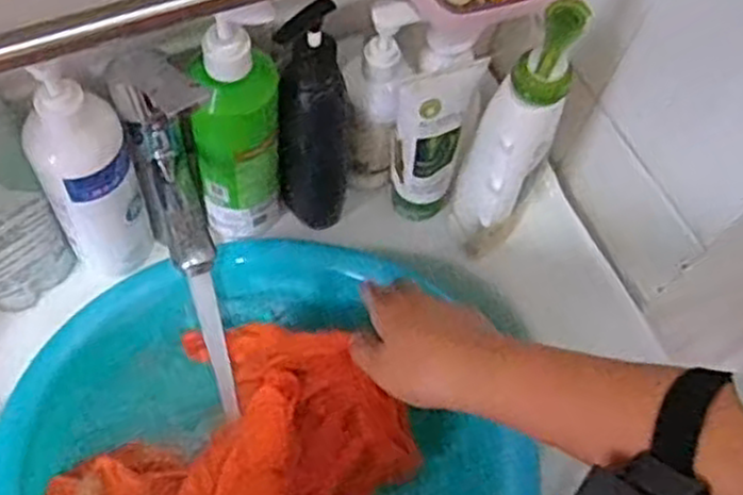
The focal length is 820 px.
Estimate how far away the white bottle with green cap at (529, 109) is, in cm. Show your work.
Opposite edges: (577, 0), (470, 254)
Real size: about 19.6 cm
Size in the image = sqrt((577 - 470)^2 + (254 - 0)^2) = 276 px
Depth = focal length * real size / size in the image = 820 * 19.6 / 276 = 58.2 cm
